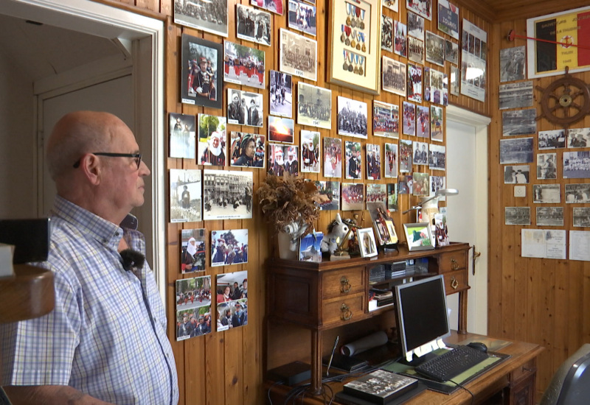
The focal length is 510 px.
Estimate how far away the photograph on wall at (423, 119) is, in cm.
335.2
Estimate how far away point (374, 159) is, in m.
2.916
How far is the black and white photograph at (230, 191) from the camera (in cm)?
210.2
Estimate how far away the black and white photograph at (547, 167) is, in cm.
399.1
